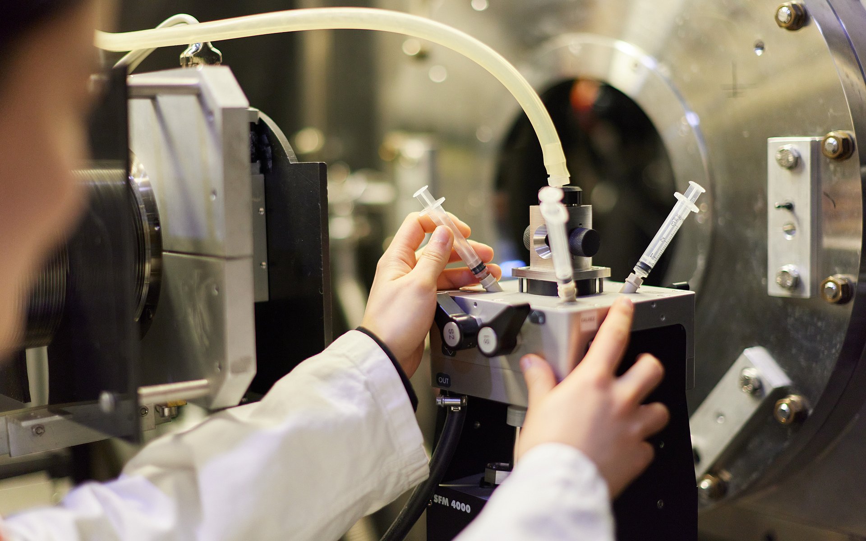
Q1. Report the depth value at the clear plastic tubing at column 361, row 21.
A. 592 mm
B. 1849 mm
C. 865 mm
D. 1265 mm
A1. C

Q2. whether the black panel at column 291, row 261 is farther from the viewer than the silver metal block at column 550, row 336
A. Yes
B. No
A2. A

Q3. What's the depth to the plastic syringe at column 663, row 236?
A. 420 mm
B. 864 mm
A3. B

